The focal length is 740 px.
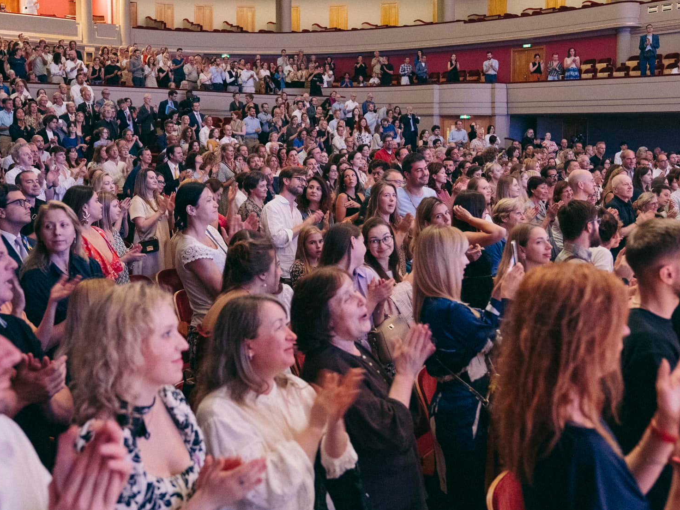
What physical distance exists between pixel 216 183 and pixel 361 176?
140 inches

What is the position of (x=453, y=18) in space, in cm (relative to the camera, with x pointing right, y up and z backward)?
(357, 746, -2369)

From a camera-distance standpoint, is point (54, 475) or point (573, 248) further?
point (573, 248)

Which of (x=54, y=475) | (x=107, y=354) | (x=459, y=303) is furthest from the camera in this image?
(x=459, y=303)

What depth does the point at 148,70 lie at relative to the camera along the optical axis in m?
17.0

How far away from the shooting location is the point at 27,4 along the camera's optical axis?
21.5 meters

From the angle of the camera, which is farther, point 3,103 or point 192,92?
point 192,92

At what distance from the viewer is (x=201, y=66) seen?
59.5 ft

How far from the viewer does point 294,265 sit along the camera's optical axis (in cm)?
429

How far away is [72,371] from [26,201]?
2.81m

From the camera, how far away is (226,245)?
14.9ft

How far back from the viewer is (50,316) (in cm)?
285

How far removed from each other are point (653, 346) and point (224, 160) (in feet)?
26.7

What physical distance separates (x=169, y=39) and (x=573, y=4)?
1301 centimetres

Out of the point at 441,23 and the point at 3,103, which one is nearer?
the point at 3,103

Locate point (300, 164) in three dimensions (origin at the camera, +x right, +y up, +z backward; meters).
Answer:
(-0.57, 1.29, -10.57)

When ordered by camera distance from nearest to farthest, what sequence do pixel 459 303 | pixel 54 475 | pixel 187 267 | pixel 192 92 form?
1. pixel 54 475
2. pixel 459 303
3. pixel 187 267
4. pixel 192 92

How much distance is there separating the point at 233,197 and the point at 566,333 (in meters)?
4.97

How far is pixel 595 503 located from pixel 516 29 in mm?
21957

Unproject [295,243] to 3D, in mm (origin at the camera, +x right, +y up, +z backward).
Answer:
(-322, 87, -5365)

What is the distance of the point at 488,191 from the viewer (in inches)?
263

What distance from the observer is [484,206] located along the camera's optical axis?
5029mm

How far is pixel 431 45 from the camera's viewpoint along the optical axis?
23204 mm
